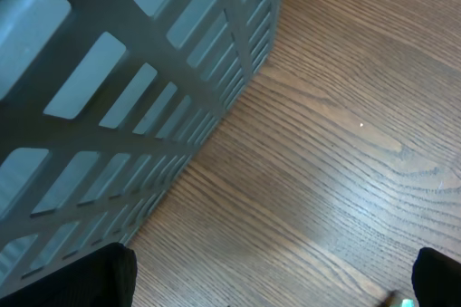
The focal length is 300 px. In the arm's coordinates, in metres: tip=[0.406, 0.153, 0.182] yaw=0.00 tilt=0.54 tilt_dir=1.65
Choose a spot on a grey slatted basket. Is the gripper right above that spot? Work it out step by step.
Grey slatted basket: at (118, 70)
Where the gripper would land: (279, 208)
Offset right in the picture ≈ -0.054 m
Offset up in the picture ≈ 0.064 m
Picture right, in the arm's axes = (cos(yaw), sin(yaw)) = (cos(0.00), sin(0.00)) = (1.000, 0.000)
Picture up, in the arm's axes = (-sin(yaw), cos(yaw)) = (0.000, 1.000)
Move = offset right * picture right + offset up * picture up = -0.054 * (1.000, 0.000) + 0.064 * (0.000, 1.000) = (-0.054, 0.064) m
Target = tip + move = (0.406, 0.153) + (-0.054, 0.064) = (0.352, 0.217) m
Distance to move = sqrt((-0.054)^2 + 0.064^2) = 0.084 m
Lined up (within 0.02 m)? 0.084 >= 0.02, so no
